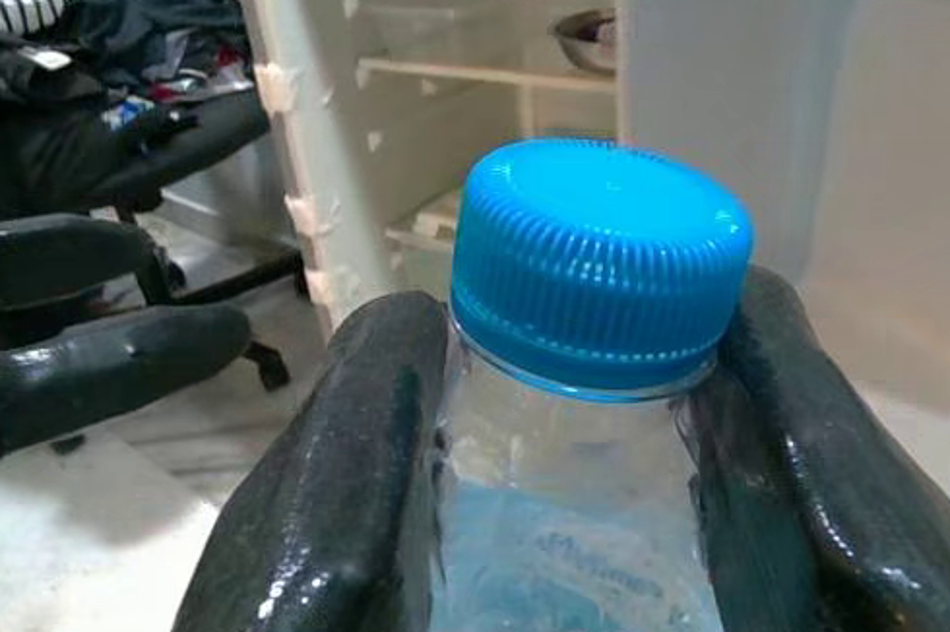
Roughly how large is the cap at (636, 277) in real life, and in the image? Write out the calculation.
True span: about 2.8 cm
Edges: (456, 229), (735, 304)
Span in the image = sqrt((735 - 456)^2 + (304 - 229)^2) = 289 px
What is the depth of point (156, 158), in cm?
111.0
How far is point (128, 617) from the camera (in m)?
0.99
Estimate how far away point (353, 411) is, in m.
0.07
